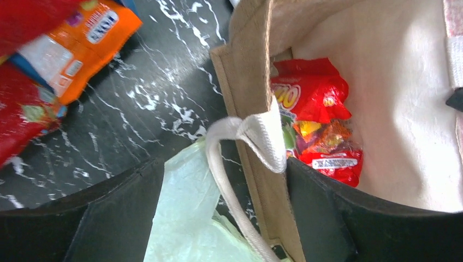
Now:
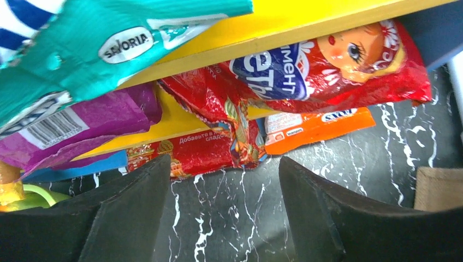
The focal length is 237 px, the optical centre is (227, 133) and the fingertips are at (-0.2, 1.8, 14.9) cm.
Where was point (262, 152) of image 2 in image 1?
[58, 104]
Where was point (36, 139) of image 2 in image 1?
out of view
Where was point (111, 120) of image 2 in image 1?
out of view
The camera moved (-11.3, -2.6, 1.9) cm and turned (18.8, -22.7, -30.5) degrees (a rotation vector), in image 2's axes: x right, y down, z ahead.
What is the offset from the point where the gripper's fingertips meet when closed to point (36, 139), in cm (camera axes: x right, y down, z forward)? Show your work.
In image 1: out of view, so can't triangulate
Depth by eye ≈ 18.3 cm
Right of the camera ≈ -15.0 cm
Down from the camera ≈ 0.5 cm
From the fingertips = (right, down, depth) - fingertips = (-15.0, 0.5, 18.3) - (-0.2, 1.8, 14.9) = (-14.8, -1.3, 3.4) cm
Between the fingers? no
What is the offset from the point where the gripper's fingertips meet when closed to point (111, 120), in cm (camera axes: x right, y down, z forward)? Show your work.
In image 1: out of view, so can't triangulate
Depth by eye ≈ 18.4 cm
Right of the camera = (x - centre x) · depth / focal length = (111 - 227) · 18.4 / 237 = -9.0 cm
Down from the camera = (y - centre y) · depth / focal length = (120 - 133) · 18.4 / 237 = -1.0 cm
From the fingertips = (right, down, depth) - fingertips = (-9.0, -1.0, 18.4) - (-0.2, 1.8, 14.9) = (-8.8, -2.8, 3.5) cm
Between the fingers? no
